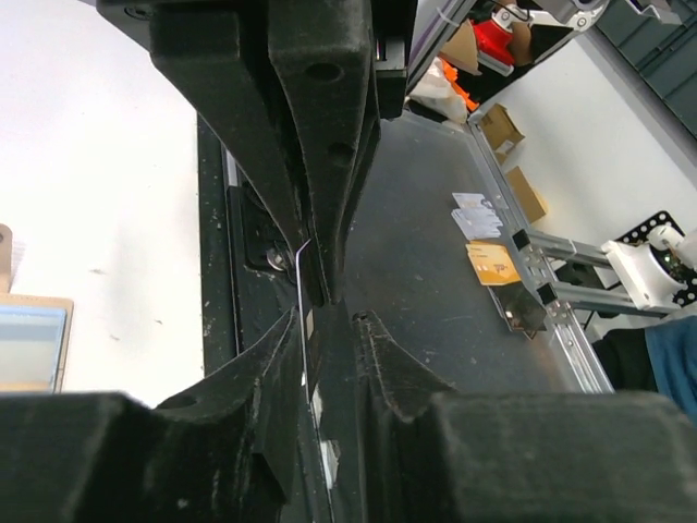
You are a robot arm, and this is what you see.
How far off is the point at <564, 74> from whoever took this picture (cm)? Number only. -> 230.8
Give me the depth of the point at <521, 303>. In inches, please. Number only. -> 25.5
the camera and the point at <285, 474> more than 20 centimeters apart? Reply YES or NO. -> NO
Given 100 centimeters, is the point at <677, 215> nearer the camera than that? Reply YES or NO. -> NO
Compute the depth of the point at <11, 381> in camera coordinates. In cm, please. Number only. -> 28.4
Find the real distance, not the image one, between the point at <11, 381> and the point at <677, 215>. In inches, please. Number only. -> 89.8
